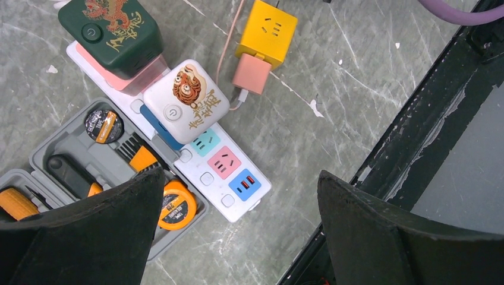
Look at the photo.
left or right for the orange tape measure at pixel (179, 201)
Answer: Left, that's it.
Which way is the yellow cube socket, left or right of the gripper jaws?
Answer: I'm going with right.
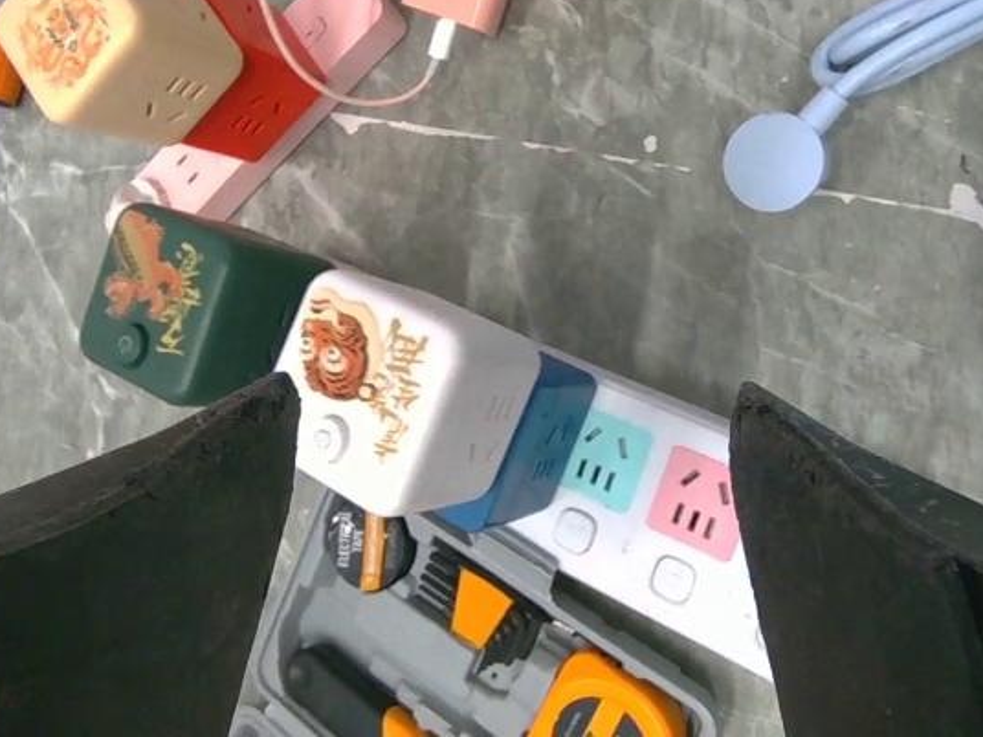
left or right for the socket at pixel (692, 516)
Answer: Right, that's it.
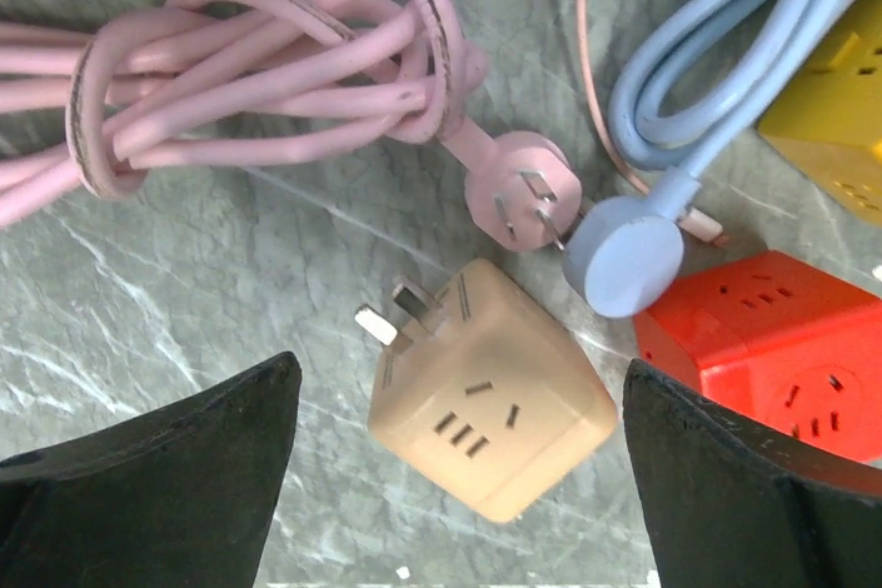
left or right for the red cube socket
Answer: Right, that's it.
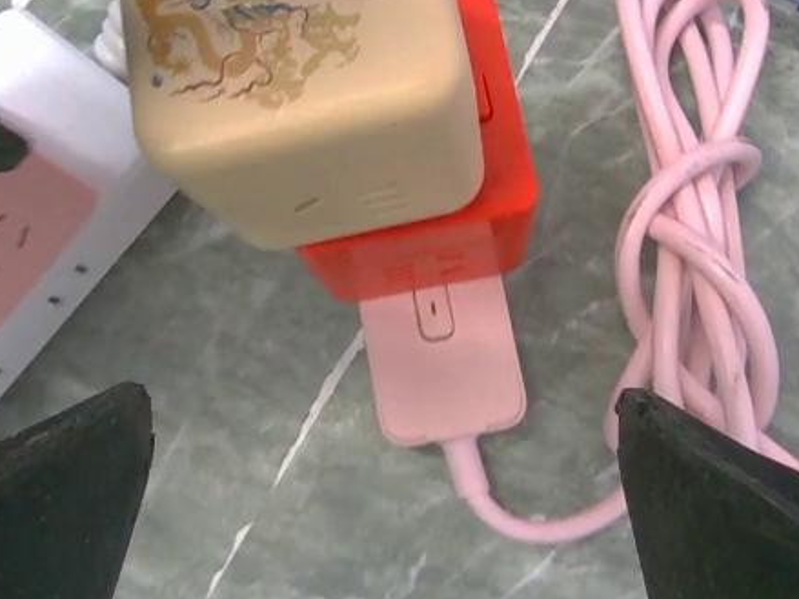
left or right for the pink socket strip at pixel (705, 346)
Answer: Right, that's it.
